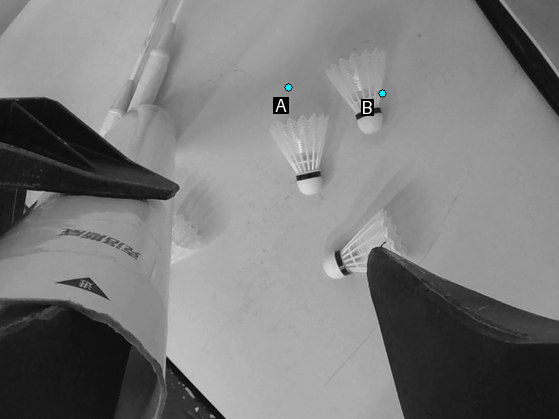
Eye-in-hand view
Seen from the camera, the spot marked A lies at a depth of 44.3 cm.
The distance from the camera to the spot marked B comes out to 42.1 cm.
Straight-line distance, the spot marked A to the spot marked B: 10.7 cm.
